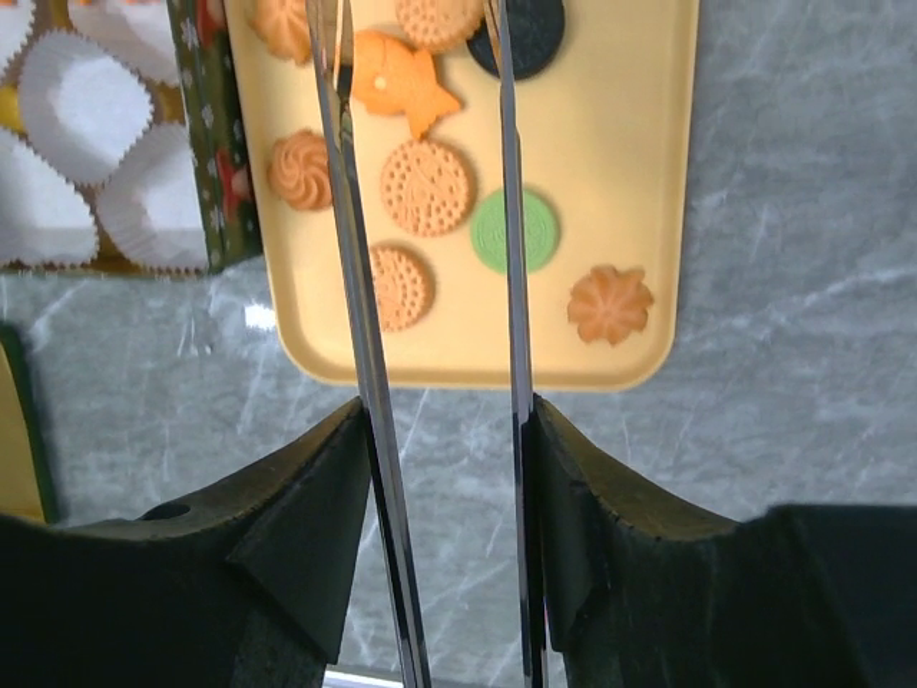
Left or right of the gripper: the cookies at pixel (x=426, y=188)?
left
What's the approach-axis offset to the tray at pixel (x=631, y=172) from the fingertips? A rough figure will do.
approx. 16cm
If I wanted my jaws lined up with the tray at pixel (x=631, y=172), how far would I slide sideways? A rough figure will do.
right by 8cm
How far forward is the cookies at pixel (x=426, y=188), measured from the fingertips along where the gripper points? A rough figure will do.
approx. 16cm
